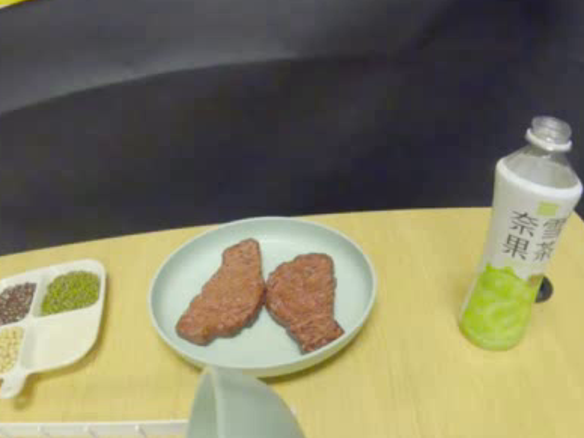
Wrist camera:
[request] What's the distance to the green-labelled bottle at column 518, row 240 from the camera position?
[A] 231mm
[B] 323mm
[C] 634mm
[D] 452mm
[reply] [B] 323mm
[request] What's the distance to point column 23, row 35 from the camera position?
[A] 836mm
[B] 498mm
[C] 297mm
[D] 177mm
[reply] [B] 498mm
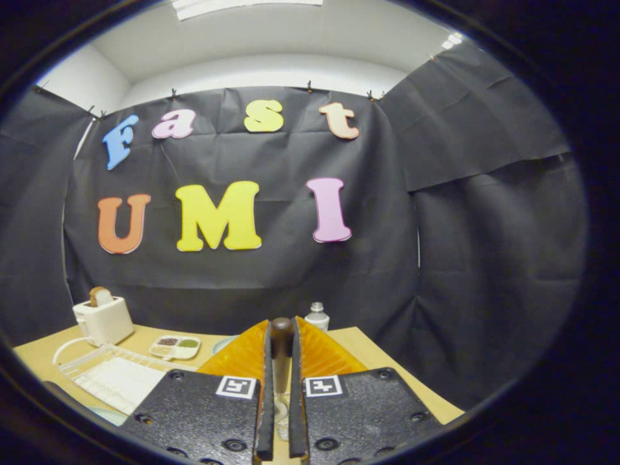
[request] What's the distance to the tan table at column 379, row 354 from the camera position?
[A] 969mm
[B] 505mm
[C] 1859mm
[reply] [B] 505mm
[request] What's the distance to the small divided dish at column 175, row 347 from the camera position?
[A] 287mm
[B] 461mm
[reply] [B] 461mm
